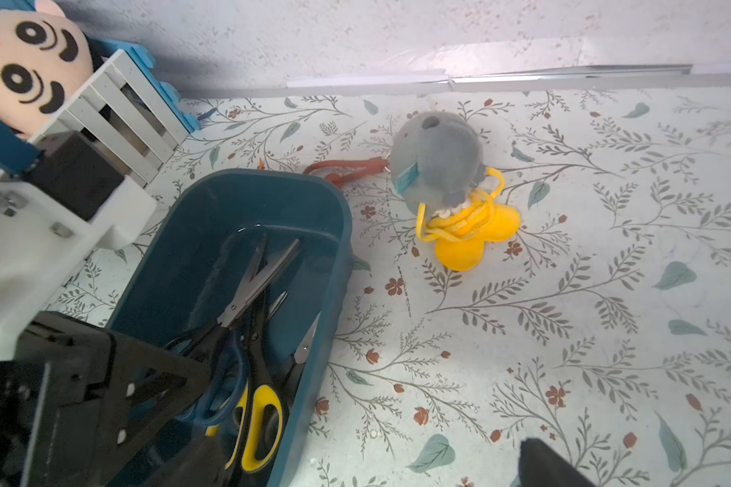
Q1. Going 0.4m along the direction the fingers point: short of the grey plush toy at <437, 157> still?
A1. no

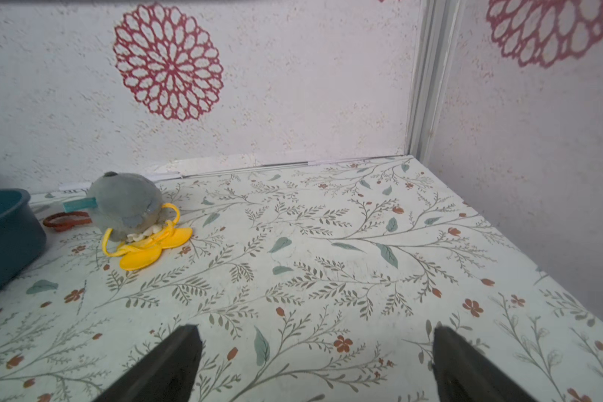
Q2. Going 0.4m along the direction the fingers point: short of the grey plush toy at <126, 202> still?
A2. no

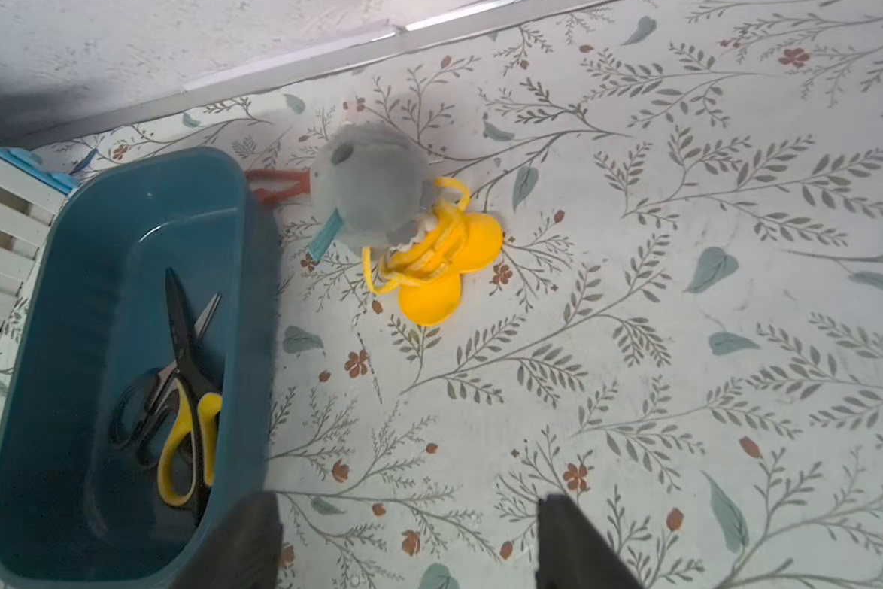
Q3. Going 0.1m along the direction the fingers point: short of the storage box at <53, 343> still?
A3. yes

